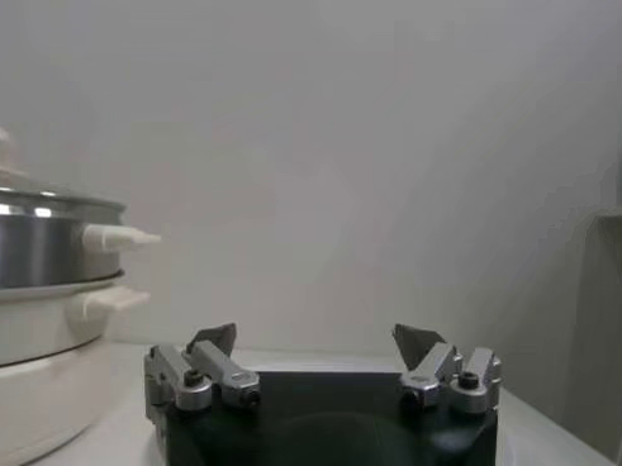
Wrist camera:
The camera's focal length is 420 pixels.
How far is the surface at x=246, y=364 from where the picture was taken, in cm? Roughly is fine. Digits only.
63
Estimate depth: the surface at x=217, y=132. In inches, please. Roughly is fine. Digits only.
28
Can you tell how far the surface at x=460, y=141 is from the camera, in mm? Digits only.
740
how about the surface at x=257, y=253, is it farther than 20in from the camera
yes
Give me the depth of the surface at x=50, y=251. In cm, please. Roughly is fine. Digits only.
32
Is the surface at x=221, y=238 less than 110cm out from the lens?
yes
